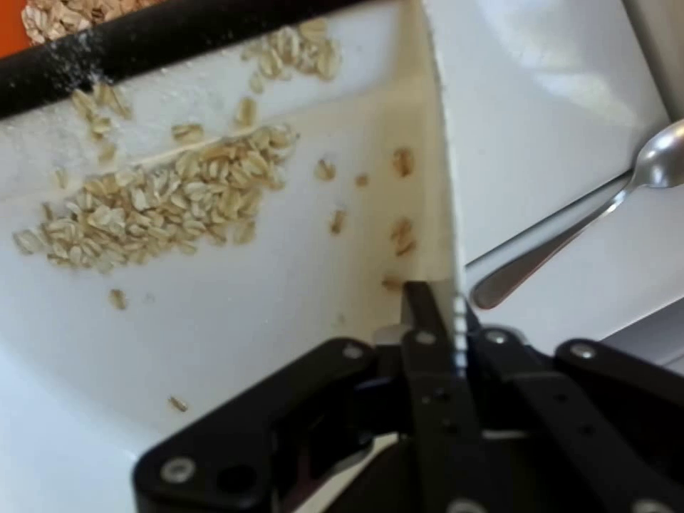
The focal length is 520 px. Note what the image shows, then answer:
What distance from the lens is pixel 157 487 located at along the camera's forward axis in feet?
0.261

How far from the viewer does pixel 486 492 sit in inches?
2.84

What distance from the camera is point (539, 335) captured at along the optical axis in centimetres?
33.1

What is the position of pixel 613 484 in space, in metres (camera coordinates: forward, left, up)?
(0.074, -0.038, -0.032)

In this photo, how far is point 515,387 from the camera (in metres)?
0.102

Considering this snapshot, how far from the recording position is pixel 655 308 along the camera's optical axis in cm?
33.0

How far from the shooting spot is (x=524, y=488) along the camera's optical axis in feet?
0.275

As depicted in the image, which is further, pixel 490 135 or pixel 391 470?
pixel 490 135

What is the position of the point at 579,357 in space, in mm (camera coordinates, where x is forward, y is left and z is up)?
(118, -53, -23)

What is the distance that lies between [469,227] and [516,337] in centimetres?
18.5

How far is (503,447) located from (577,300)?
259 millimetres

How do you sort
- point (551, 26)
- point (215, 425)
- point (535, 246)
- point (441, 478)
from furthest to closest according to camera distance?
point (535, 246)
point (551, 26)
point (215, 425)
point (441, 478)

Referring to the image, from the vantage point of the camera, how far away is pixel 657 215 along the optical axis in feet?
1.020

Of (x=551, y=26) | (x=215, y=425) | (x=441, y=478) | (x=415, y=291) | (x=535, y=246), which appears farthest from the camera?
(x=535, y=246)

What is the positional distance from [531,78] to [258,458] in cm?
26.4

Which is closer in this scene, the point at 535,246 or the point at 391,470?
the point at 391,470

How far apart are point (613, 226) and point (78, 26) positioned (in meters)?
0.311

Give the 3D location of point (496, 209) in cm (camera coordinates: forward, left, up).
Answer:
(30.6, -9.0, 2.7)

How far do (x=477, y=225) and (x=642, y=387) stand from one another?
0.206m

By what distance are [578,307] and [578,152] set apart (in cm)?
9.5

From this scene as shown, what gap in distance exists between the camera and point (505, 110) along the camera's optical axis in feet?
0.950

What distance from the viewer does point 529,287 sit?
321 millimetres

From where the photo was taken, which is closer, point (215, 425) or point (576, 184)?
point (215, 425)
